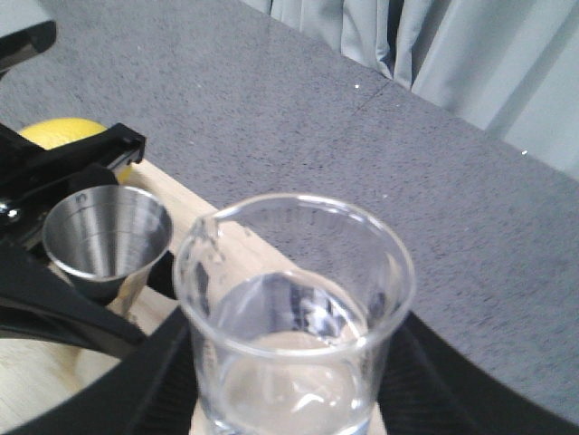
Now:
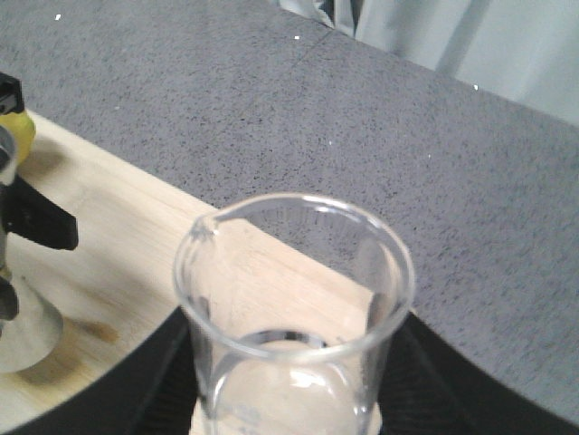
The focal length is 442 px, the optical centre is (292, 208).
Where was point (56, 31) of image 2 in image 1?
[137, 62]
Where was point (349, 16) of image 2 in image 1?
[408, 71]
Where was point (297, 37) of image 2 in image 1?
[357, 86]
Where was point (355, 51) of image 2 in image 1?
[412, 104]
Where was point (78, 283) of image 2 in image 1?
[158, 315]
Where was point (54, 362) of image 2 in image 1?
hidden
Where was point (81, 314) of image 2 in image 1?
hidden
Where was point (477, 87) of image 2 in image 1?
[525, 153]
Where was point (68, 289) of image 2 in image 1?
[149, 320]
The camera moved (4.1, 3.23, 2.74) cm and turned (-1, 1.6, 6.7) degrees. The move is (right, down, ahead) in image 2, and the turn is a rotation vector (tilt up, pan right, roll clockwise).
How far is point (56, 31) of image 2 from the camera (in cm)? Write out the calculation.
Same point in image 1: (137, 62)
Lens distortion: small
With the camera's turn undone = (137, 62) rotated by (1, -1.6, -6.7) degrees = (105, 72)
Parallax in x = 105 - 56 = 49 px
Pixels from centre = 105 - 292 = -187 px
Depth = (focal length · move right - pixels from centre · move ahead) / parallax = (442 · 4.1 - (-187) · 2.74) / 49 = (1812.2 - (-512.38)) / 49 = 2324.58 / 49 = 47.4 cm
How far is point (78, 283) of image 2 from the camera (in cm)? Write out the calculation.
Same point in image 1: (158, 315)
Lens distortion: small
With the camera's turn undone = (158, 315) rotated by (1, -1.6, -6.7) degrees = (158, 323)
Parallax in x = 158 - 78 = 80 px
Pixels from centre = 158 - 292 = -134 px
Depth = (focal length · move right - pixels from centre · move ahead) / parallax = (442 · 4.1 - (-134) · 2.74) / 80 = (1812.2 - (-367.16)) / 80 = 2179.36 / 80 = 27.2 cm
